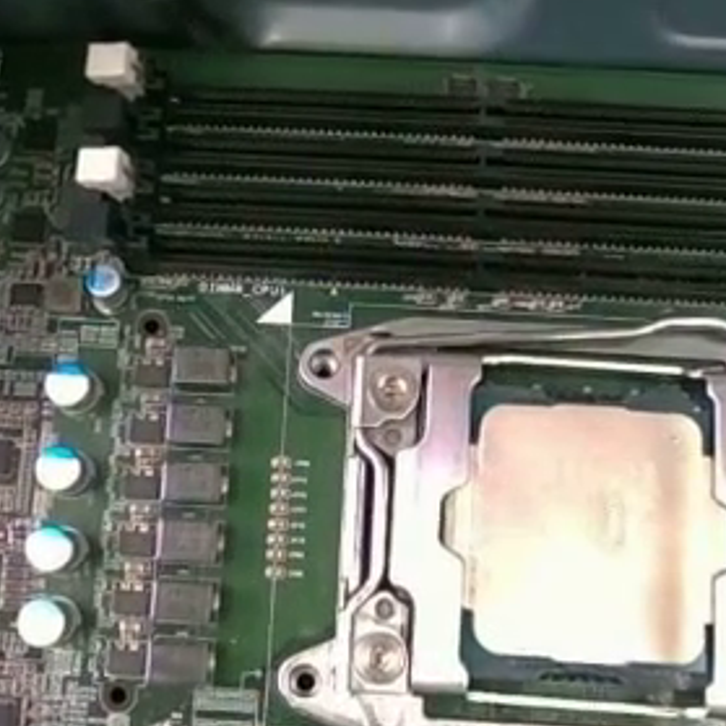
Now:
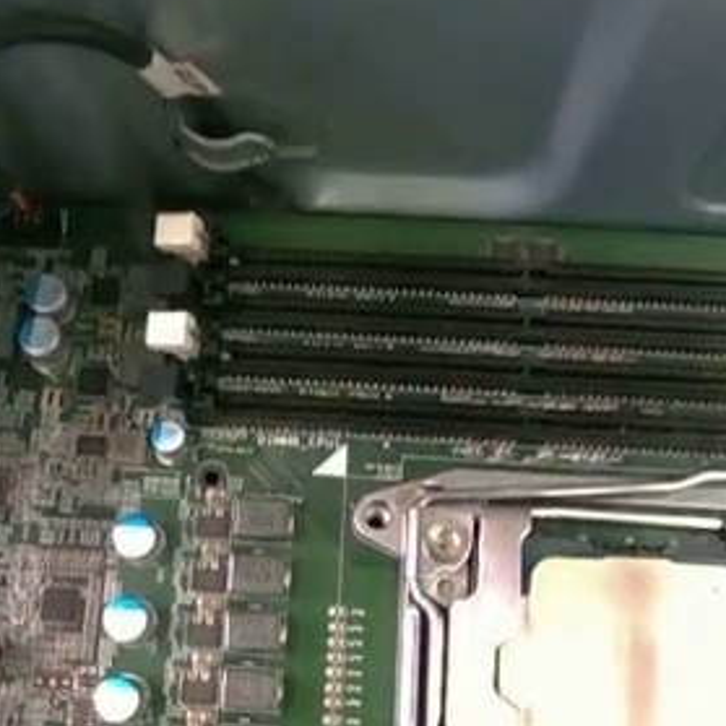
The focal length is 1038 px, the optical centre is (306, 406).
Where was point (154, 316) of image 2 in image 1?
[85, 152]
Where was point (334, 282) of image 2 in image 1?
[281, 122]
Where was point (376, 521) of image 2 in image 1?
[321, 370]
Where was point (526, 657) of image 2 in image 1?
[474, 507]
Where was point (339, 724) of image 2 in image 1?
[281, 576]
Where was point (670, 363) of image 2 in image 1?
[634, 206]
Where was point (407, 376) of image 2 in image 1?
[357, 219]
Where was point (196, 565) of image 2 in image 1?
[135, 416]
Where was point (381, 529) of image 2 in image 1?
[327, 378]
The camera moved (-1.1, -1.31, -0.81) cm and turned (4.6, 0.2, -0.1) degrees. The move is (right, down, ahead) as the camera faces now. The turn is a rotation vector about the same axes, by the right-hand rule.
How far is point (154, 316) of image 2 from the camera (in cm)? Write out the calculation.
Same point in image 1: (85, 152)
Lens distortion: small
With the camera's turn undone = (85, 152) rotated by (-4.6, -0.2, 0.1) degrees = (85, 238)
Parallax in y = 238 − 316 = -78 px
Pixels from centre = 238 − 406 = -168 px
Depth = (focal length × move down − pixels from centre × move ahead) ÷ parallax = (1038 × (-1.31) − (-168) × (-0.81)) ÷ (-78) = (-1359.78 − 136.08) ÷ (-78) = -1495.86 ÷ (-78) = 19.2 cm
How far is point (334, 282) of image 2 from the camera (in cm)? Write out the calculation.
Same point in image 1: (281, 122)
Lens distortion: small
With the camera's turn undone = (281, 122) rotated by (-4.6, -0.2, 0.1) degrees = (278, 210)
Parallax in y = 210 − 282 = -72 px
Pixels from centre = 210 − 406 = -196 px
Depth = (focal length × move down − pixels from centre × move ahead) ÷ parallax = (1038 × (-1.31) − (-196) × (-0.81)) ÷ (-72) = (-1359.78 − 158.76) ÷ (-72) = -1518.54 ÷ (-72) = 21.1 cm
